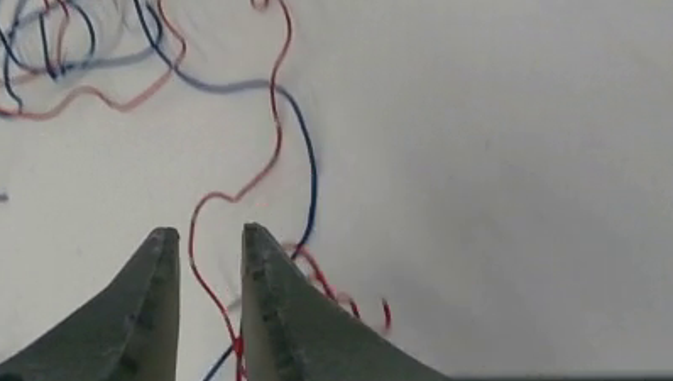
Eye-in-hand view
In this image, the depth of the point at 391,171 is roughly 27.0 centimeters.
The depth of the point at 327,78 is 28.3 centimeters.
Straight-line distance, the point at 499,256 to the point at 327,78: 9.0 centimeters.
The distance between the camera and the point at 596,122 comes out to 26.1 centimeters.
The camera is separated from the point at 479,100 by 27.0 centimeters.
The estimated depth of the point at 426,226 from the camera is 26.3 centimeters.
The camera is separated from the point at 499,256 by 25.6 centimeters.
